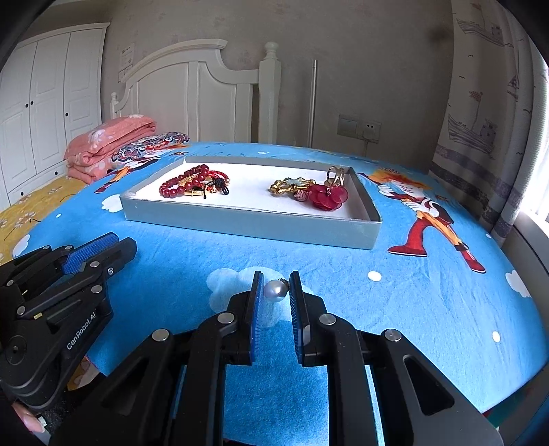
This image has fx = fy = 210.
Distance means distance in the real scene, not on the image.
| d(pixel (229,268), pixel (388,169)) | 47.4 cm |
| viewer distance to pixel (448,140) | 42.1 cm |
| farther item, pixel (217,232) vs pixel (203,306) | Pixel (217,232) |
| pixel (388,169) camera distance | 47.0 cm |
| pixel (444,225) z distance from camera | 25.0 cm |
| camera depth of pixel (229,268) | 17.2 cm |
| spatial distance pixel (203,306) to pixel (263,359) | 5.8 cm |
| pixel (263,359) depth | 10.9 cm |
